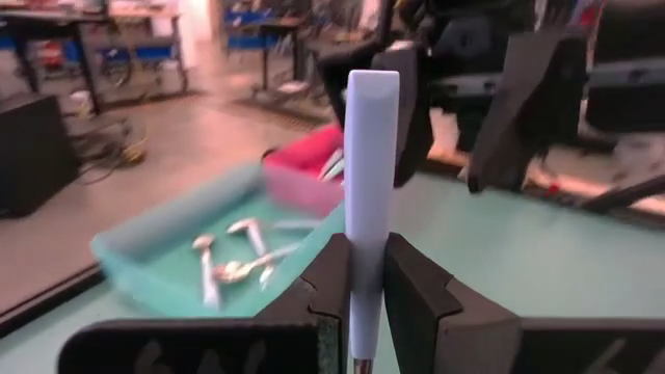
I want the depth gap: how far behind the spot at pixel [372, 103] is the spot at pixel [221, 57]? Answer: 5.593 meters
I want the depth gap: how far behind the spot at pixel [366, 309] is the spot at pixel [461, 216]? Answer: 0.432 meters
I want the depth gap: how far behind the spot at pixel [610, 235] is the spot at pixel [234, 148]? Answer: 2.473 meters
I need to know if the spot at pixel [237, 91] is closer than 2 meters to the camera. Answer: no
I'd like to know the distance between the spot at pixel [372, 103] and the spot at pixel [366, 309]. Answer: 0.061 meters
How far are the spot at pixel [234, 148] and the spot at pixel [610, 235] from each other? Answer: 2.836 meters
